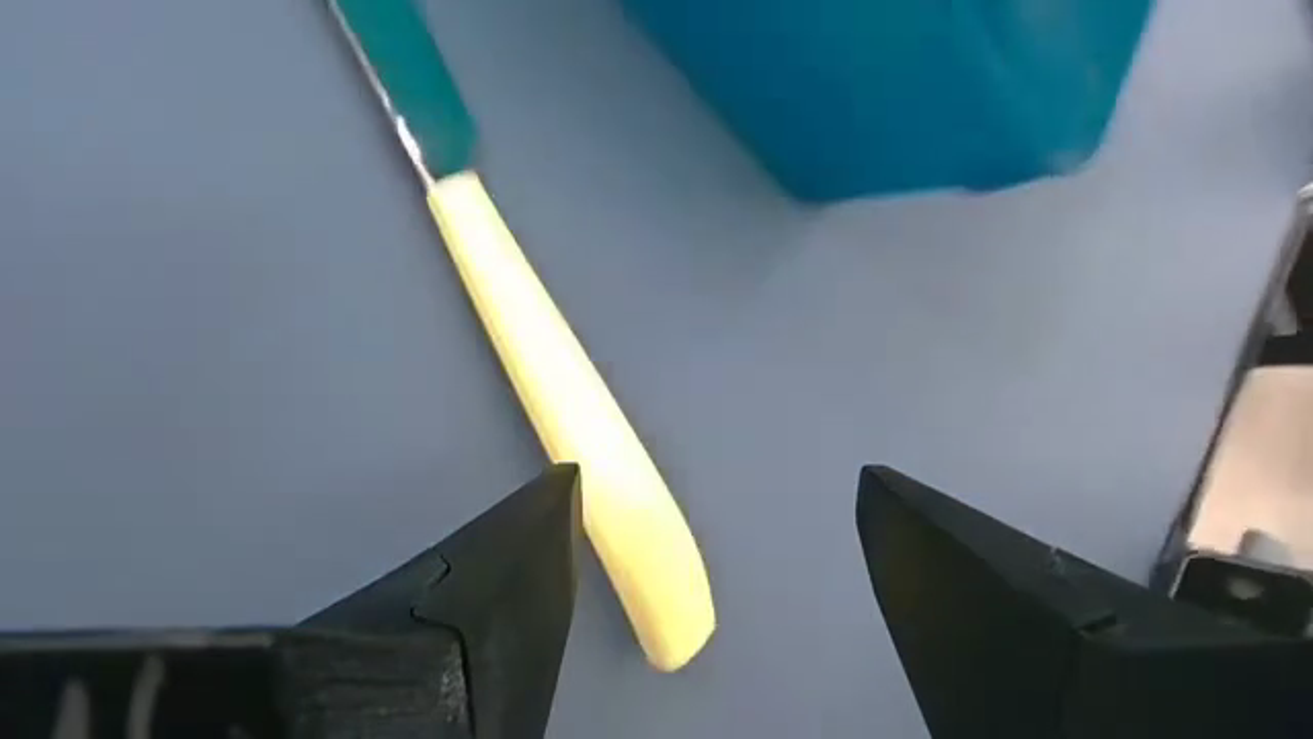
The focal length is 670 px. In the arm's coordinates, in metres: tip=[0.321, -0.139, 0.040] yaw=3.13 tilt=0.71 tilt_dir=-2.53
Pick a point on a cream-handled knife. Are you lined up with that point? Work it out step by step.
Cream-handled knife: pixel (565, 411)
Spot straight below the gripper: (645, 478)
Error right in the image ≈ -0.014 m
Error up in the image ≈ 0.013 m
Image right, in the arm's axes = (cos(yaw), sin(yaw)) = (cos(3.13), sin(3.13)) = (-1.000, 0.012)
Image up, in the arm's axes = (-sin(yaw), cos(yaw)) = (-0.012, -1.000)
Move = error right × image right + error up × image up = -0.014 × (-1.000, 0.012) + 0.013 × (-0.012, -1.000) = (0.014, -0.013) m
Target = tip + move = (0.321, -0.139) + (0.014, -0.013) = (0.335, -0.152) m
Distance to move = √(0.014² + (-0.013)²) = 0.019 m
Lined up (within 0.02 m)? 0.019 < 0.02, so yes
